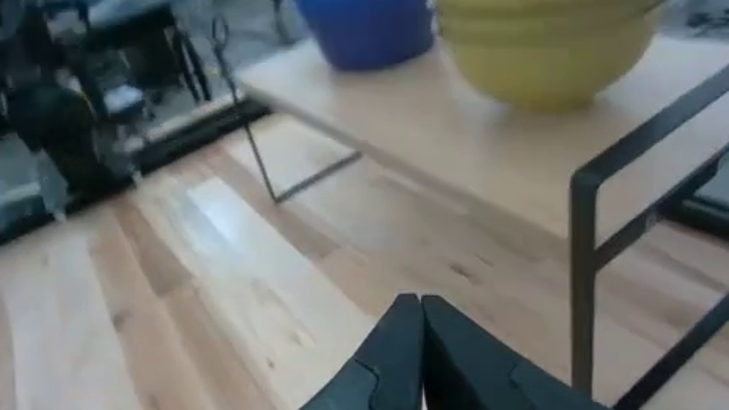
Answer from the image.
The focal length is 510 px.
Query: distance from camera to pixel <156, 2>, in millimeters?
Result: That's 1126 millimeters.
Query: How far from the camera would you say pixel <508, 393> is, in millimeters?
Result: Roughly 63 millimeters.
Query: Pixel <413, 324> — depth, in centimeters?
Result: 9 centimeters from the camera.
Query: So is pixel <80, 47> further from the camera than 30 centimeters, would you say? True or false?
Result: True
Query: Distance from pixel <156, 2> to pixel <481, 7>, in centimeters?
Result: ~109 centimeters
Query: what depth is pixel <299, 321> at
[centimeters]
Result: 40 centimeters or so.
